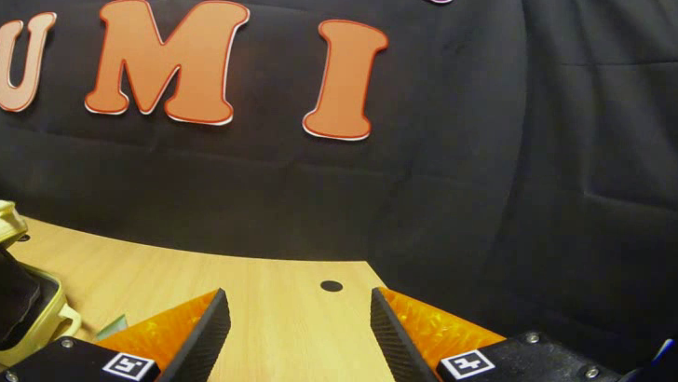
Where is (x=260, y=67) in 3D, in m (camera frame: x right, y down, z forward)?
(-0.162, -0.296, 0.570)

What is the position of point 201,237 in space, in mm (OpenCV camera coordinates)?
(-345, 142, 703)

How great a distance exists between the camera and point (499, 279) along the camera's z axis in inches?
30.95

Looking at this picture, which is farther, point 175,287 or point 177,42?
point 175,287

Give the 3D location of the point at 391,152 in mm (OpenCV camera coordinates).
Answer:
(132, -106, 731)

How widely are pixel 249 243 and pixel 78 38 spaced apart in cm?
74.3

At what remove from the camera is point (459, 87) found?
0.707m

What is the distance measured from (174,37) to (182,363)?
66.6 cm

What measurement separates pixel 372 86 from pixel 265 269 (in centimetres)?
57.5

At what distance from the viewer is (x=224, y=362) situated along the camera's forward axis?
391 millimetres

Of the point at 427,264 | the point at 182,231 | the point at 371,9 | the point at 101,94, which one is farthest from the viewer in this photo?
the point at 427,264

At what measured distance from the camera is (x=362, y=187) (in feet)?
2.465

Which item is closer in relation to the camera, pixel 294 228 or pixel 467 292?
pixel 294 228

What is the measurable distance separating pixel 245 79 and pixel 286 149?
0.654 feet

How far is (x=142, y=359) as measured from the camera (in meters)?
0.068

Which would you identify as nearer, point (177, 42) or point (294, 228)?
point (177, 42)

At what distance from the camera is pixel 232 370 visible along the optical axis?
0.378 metres

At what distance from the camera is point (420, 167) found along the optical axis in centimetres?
76.8

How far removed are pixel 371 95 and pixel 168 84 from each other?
46.0cm

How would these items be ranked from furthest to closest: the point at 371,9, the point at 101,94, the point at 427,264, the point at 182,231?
the point at 427,264
the point at 182,231
the point at 371,9
the point at 101,94

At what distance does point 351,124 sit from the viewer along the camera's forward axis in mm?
672

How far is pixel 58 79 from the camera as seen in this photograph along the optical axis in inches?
16.88

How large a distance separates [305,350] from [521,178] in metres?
0.719
